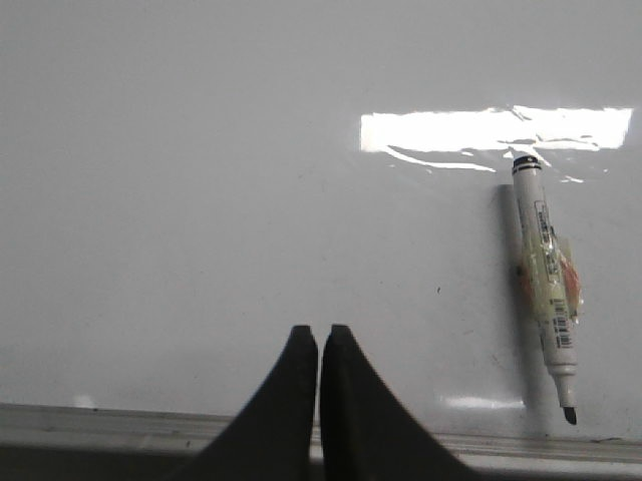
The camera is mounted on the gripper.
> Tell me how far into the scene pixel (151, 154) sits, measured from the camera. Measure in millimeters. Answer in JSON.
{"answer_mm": 288}
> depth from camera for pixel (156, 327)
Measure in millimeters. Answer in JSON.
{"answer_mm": 259}
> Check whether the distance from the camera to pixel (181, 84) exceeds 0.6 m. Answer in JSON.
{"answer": false}
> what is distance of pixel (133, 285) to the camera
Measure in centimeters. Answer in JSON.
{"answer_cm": 26.6}
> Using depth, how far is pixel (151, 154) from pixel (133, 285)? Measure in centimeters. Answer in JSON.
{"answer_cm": 7.6}
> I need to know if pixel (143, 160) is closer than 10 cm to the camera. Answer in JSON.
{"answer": false}
